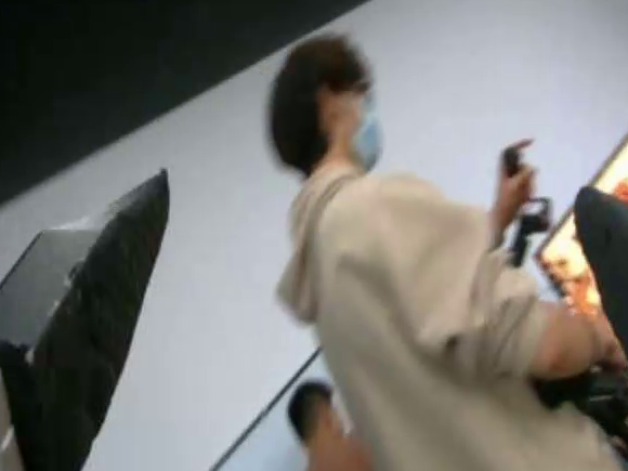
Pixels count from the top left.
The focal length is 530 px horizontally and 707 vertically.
<question>I'd like to know the distance between the point at 401,444 and the point at 217,101. Use meters. Leave out the unit.</question>
<answer>3.01</answer>
<question>I'd like to know the distance between the point at 107,128 and the point at 237,336. Use meters. Leave out the unit.</question>
<answer>1.25</answer>
<question>I'd like to know the distance between the point at 201,34 and the point at 262,231. Use meters. Leave out the unit.</question>
<answer>1.17</answer>
<question>Distance from camera to the point at 262,231 minus distance to the point at 409,252: what is it? Use meters. Leave out the unit.</question>
<answer>2.41</answer>
<question>Assess if the point at 201,34 is at a larger distance from the camera than the point at 237,336. (Y/N)</question>
<answer>Y</answer>
